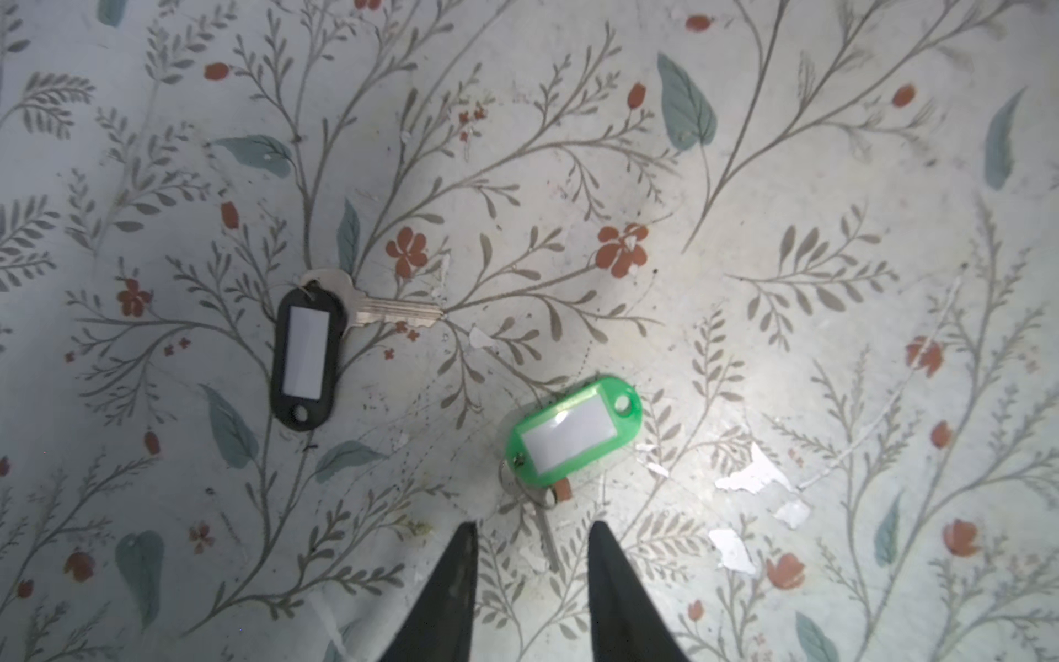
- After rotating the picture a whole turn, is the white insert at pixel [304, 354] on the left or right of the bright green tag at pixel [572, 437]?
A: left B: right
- A
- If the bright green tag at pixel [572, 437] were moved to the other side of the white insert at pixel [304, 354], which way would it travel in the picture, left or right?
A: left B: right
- A
